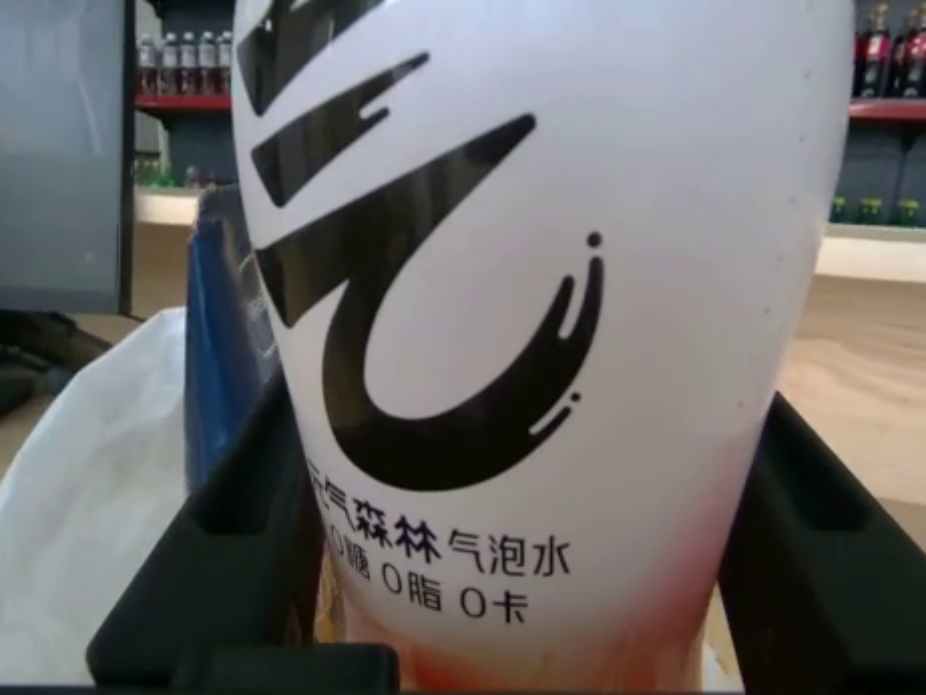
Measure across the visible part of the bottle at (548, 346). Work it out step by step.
Real span ~ 5.6 cm
Endpoints: (278, 346), (784, 346)
Span in the image = 784 - 278 = 506 px
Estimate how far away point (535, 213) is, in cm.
5.6
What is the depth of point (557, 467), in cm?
6.8
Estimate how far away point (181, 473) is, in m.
0.287
